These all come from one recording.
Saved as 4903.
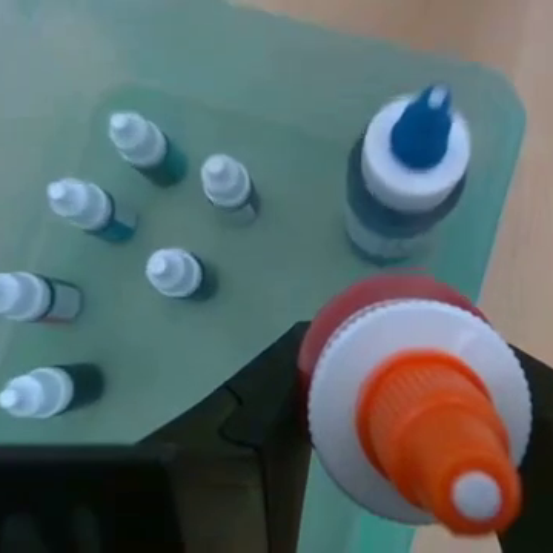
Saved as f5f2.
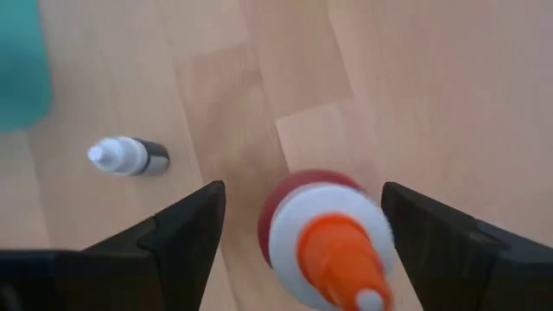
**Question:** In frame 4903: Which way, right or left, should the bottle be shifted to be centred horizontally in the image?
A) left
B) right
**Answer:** B

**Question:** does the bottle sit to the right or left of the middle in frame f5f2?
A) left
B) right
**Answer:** A

